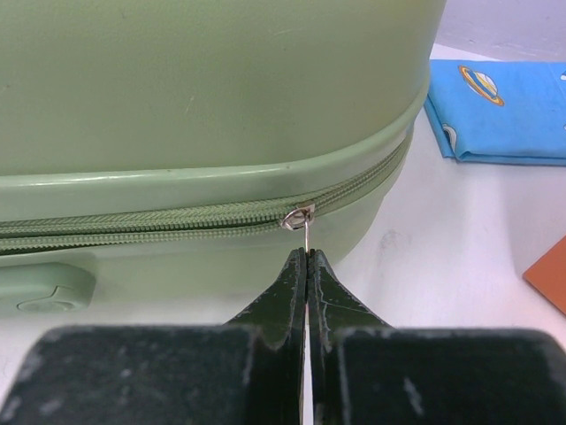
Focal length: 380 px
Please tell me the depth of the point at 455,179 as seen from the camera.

0.320 m

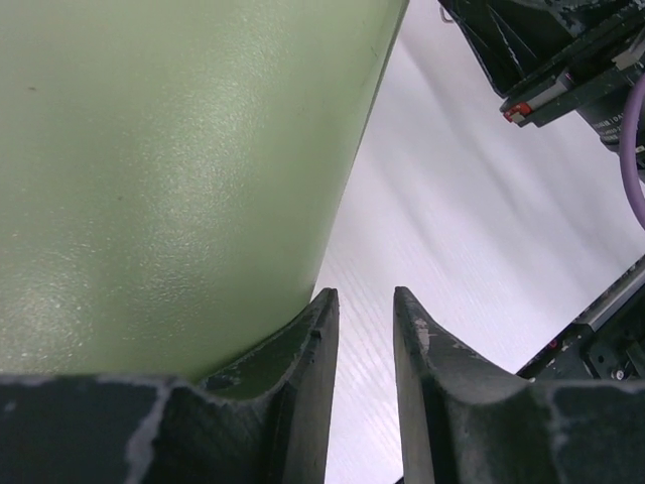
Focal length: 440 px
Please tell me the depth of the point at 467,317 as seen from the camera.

0.344 m

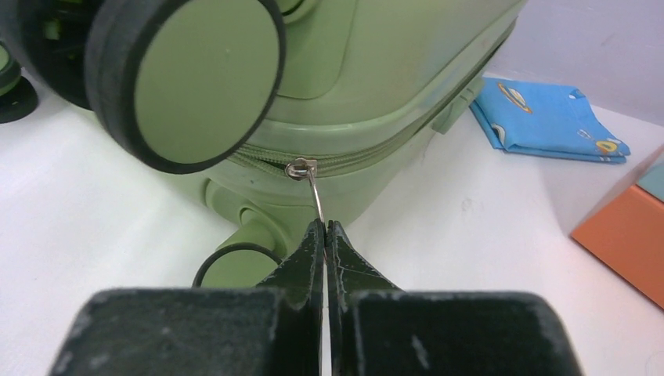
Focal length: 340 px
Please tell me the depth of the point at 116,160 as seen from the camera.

0.283 m

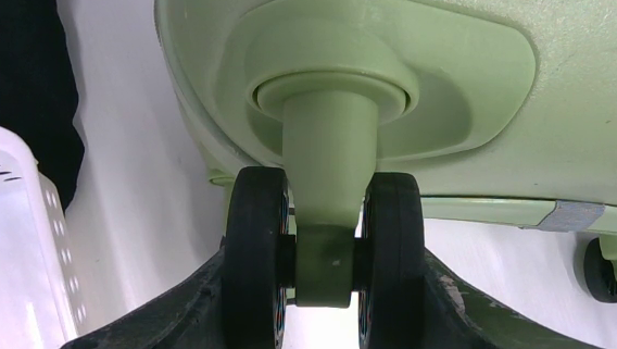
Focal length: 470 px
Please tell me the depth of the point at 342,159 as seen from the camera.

0.115 m

